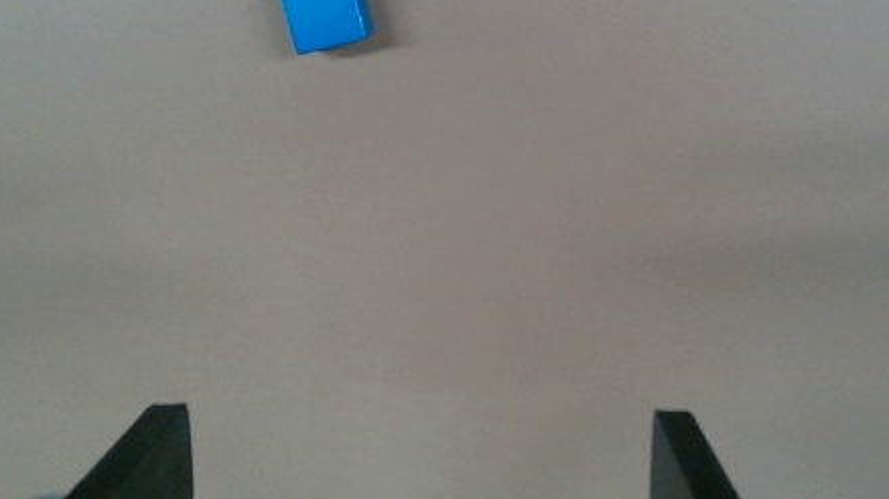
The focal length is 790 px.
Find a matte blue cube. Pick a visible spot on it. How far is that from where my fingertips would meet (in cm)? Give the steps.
Where the fingertips would meet: at (430, 429), depth ≈ 16.4 cm
Matte blue cube: at (325, 7), depth ≈ 52.8 cm
Ahead = object depth - fingertip depth = 52.8 - 16.4 = 36.4 cm
Right of the fingertips ≈ -9.4 cm
Down from the fingertips ≈ -15.1 cm
Straight-line distance = √(ahead² + right² + down²) = √(36.4² + (-9.4)² + (-15.1)²) = 40.5 cm
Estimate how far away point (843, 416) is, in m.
0.65
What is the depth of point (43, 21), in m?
0.57
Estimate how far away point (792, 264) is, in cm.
61.7
